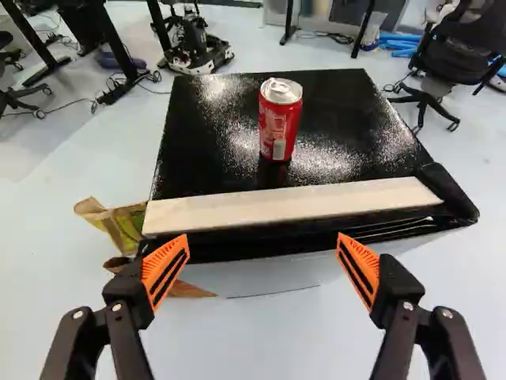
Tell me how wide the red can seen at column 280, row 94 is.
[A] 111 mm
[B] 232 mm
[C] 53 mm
C
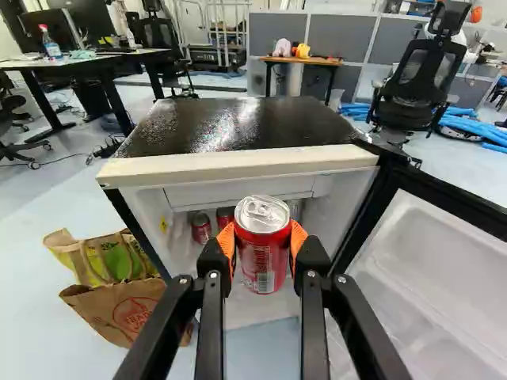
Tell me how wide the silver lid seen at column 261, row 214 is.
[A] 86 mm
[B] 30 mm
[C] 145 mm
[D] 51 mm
D
